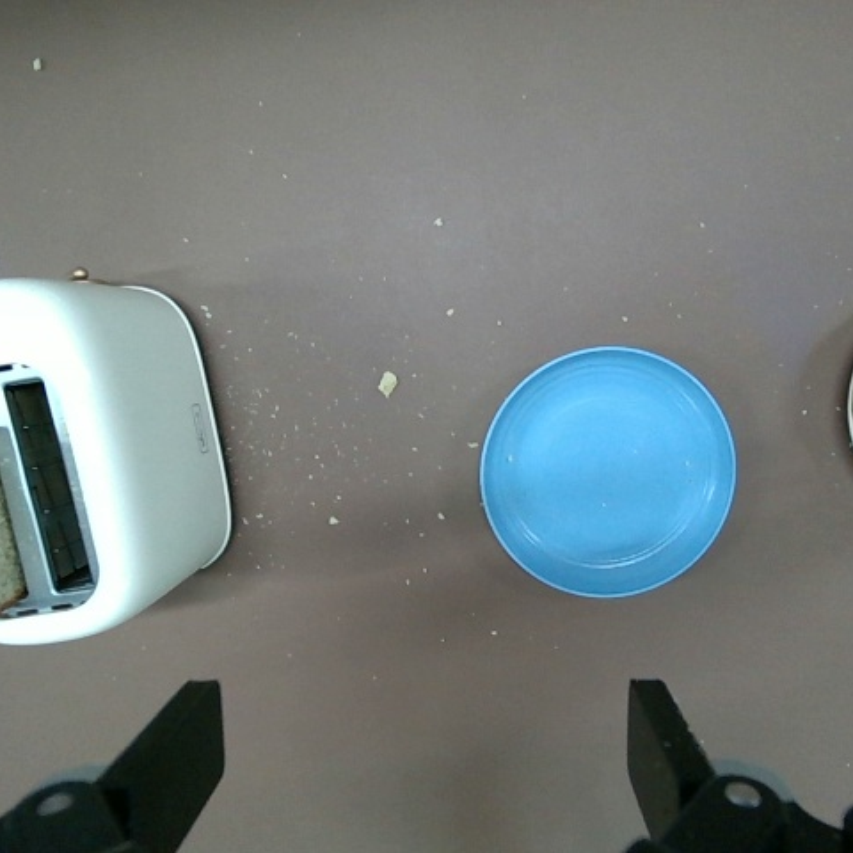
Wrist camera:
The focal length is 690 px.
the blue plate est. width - 19.8 centimetres
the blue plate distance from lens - 54.9 centimetres
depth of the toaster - 39.6 centimetres
